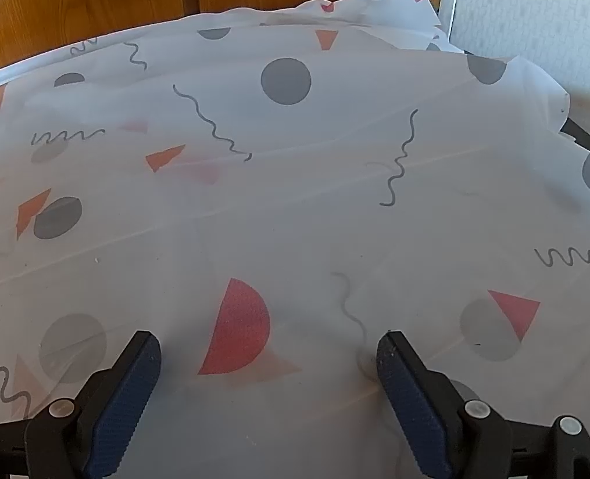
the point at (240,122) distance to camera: 21.2 centimetres
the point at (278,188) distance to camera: 17.3 centimetres
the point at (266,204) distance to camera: 16.6 centimetres
